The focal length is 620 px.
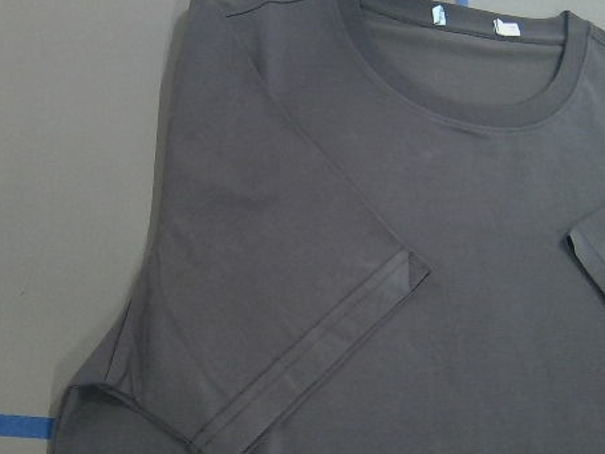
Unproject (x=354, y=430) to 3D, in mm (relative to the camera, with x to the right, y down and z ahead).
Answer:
(28, 109, 329)

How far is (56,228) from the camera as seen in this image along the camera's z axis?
1.071 ft

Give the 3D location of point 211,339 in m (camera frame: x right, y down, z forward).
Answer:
(-0.048, 0.060, 0.325)

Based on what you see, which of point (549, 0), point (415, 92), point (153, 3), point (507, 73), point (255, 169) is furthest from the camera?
point (549, 0)

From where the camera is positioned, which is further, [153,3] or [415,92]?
[415,92]

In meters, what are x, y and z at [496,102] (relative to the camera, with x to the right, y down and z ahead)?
(0.135, -0.086, 0.444)

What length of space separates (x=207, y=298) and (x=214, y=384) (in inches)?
1.83

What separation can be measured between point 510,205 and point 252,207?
172 millimetres

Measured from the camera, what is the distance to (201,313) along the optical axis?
12.95 inches

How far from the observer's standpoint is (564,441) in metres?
0.36

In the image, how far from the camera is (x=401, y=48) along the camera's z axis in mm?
438

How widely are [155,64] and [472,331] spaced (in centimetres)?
25.1

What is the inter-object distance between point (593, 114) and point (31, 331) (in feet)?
1.32

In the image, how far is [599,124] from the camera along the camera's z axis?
18.10 inches

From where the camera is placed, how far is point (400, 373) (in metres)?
0.35

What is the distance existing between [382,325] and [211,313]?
99 mm

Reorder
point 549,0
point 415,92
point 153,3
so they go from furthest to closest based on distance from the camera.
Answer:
point 549,0 → point 415,92 → point 153,3

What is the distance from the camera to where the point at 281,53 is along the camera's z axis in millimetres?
408

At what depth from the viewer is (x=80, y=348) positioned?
1.011 feet

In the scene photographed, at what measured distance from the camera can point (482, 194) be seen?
16.12 inches

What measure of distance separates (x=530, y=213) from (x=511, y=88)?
3.82 inches

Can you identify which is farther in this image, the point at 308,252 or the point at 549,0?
the point at 549,0

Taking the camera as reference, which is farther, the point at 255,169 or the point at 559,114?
the point at 559,114
